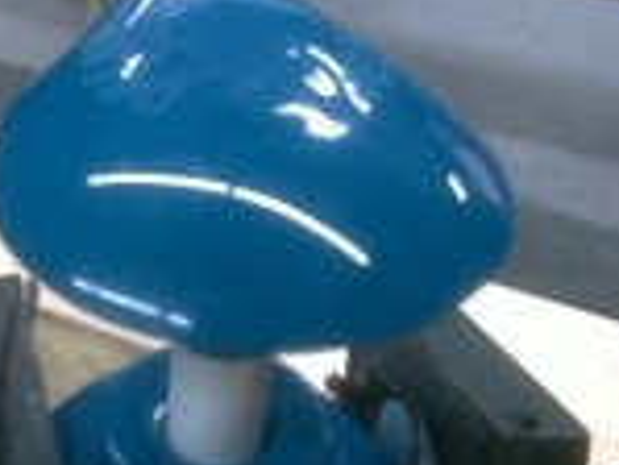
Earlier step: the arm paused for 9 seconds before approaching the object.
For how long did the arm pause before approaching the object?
9 seconds
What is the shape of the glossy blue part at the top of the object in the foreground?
It is a smooth, rounded form that tapers towards one side.
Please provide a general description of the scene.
A glossy blue object resembling a pump dispenser fills much of the view, with a pale stem joining its top to a blue lower part. Dark gripper parts are visible near the lower edges. The background is blurred and includes grey areas and a bright, pale surface.
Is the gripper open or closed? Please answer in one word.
Open
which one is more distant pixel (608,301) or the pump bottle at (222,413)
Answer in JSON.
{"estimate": "pixel (608,301)"}
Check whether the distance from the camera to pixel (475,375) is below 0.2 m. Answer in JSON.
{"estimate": true}
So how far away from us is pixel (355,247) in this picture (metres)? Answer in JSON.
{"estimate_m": 0.064}
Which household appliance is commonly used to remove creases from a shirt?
A clothes iron
